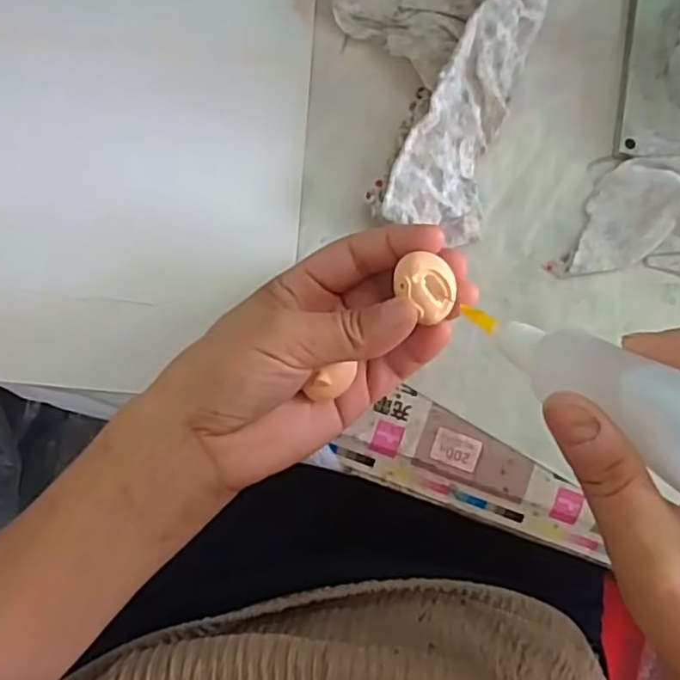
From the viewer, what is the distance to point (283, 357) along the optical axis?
26.2cm

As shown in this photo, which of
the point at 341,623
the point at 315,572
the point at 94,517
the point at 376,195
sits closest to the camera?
the point at 94,517

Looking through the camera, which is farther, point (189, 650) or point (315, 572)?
point (315, 572)

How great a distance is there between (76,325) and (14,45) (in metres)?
0.148

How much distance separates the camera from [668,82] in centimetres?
33.1

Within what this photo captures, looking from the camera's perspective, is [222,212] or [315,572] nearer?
[222,212]

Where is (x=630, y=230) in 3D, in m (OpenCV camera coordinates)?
(0.152, -0.057, 0.332)

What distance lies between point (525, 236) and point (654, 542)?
182mm

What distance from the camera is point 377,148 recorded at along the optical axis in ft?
1.109

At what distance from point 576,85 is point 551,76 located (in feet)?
0.047

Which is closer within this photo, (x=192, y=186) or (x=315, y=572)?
(x=192, y=186)

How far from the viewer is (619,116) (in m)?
0.337

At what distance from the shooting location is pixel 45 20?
1.111 feet

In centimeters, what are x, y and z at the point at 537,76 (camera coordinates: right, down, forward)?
(10.9, -14.5, 34.5)

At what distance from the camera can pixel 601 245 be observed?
331 millimetres

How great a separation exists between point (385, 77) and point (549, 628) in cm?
32.2

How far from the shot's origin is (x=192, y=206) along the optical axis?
341mm

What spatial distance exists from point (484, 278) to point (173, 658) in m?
0.240

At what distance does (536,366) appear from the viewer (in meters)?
0.227

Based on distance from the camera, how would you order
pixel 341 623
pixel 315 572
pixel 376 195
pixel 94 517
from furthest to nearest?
pixel 315 572 > pixel 341 623 > pixel 376 195 > pixel 94 517

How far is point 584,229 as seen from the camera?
0.335 metres

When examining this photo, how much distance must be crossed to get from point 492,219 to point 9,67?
25.9 centimetres

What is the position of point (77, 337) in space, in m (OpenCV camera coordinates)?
(-0.132, -0.002, 0.343)
